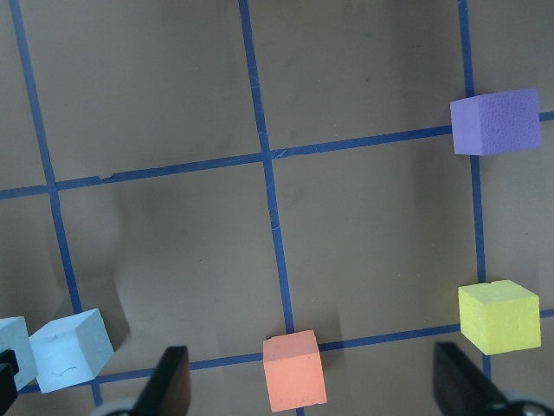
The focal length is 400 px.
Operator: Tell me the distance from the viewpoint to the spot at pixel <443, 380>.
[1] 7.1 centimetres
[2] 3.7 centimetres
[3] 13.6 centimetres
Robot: 3
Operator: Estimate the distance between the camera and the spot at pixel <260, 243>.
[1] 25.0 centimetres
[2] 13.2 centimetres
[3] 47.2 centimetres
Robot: 3
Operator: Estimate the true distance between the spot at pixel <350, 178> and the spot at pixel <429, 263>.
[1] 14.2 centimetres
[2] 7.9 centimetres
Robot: 1
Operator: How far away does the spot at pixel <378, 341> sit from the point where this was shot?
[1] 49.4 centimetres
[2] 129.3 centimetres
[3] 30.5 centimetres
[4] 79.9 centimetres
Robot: 1
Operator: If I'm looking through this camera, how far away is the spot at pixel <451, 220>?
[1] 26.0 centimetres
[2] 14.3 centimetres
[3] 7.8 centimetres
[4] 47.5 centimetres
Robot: 4
